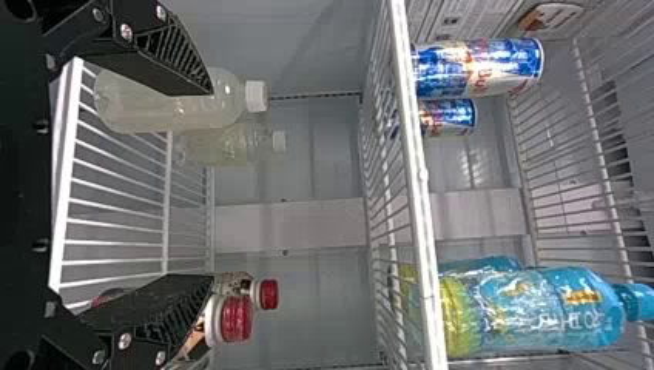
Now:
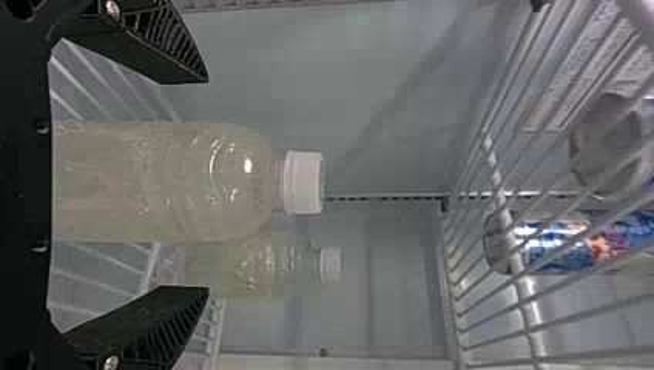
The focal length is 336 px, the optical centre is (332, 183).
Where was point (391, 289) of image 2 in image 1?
[326, 158]
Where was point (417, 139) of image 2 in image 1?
[333, 54]
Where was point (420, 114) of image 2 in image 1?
[332, 39]
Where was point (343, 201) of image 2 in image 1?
[289, 99]
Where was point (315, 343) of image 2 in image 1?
[277, 195]
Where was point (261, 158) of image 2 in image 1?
[234, 86]
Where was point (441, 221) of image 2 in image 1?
[359, 110]
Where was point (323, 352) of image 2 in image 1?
[282, 200]
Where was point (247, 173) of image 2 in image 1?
[228, 94]
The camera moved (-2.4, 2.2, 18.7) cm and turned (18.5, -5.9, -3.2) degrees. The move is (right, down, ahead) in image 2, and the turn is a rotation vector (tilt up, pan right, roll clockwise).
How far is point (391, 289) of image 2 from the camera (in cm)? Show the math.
In image 1: (326, 158)
Lens distortion: small
Without the rotation = (326, 158) rotated by (-18.5, 5.9, 3.2) degrees = (360, 269)
Disparity in x = 360 - 391 = -31 px
Pixels from centre = 360 - 332 = 28 px
Depth = (focal length · move right - pixels from centre · move ahead) / disparity = (336 · (-2.4) - 28 · 18.7) / (-31) = (-806.4 - 523.6) / (-31) = -1330 / (-31) = 42.9 cm
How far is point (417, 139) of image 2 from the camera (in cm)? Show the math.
In image 1: (333, 54)
Lens distortion: small
Without the rotation = (333, 54) rotated by (-18.5, 5.9, 3.2) degrees = (371, 169)
Disparity in x = 371 - 417 = -46 px
Pixels from centre = 371 - 332 = 39 px
Depth = (focal length · move right - pixels from centre · move ahead) / disparity = (336 · (-2.4) - 39 · 18.7) / (-46) = (-806.4 - 729.3) / (-46) = -1535.7 / (-46) = 33.4 cm
